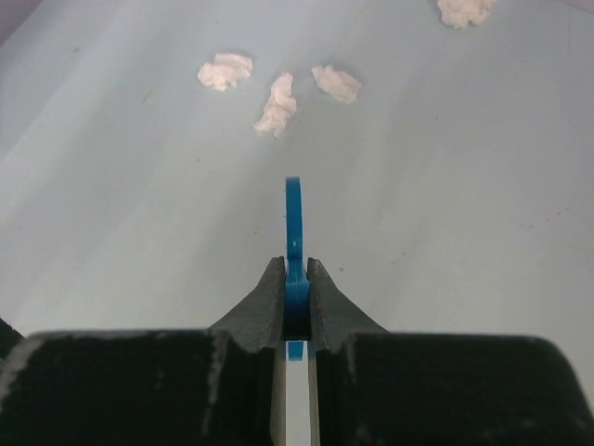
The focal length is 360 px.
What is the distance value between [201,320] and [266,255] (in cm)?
9.8

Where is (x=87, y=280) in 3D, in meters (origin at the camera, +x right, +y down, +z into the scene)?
(-0.246, 0.063, 0.414)

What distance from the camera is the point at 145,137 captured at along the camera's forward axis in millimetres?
457

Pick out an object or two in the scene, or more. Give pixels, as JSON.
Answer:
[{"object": "brush", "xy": [293, 214]}]

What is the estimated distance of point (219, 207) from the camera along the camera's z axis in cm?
42.5

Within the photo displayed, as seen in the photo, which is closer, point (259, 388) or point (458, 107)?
point (259, 388)

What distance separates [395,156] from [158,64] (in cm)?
33.8

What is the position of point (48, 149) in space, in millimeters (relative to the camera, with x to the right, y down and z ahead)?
(-326, -98, 463)

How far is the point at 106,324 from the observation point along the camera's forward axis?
15.72 inches

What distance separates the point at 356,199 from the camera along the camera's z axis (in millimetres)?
415

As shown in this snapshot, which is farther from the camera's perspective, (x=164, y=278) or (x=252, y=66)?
(x=252, y=66)

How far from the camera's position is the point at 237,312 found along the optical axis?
0.091 m

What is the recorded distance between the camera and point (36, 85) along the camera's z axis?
19.31 inches

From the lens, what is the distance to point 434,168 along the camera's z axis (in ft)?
1.372

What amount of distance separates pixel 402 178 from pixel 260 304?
35.3 centimetres

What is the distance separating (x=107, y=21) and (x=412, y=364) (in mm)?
635

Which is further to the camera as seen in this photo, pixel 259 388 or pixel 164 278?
pixel 164 278

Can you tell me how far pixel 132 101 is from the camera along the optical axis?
0.472 m
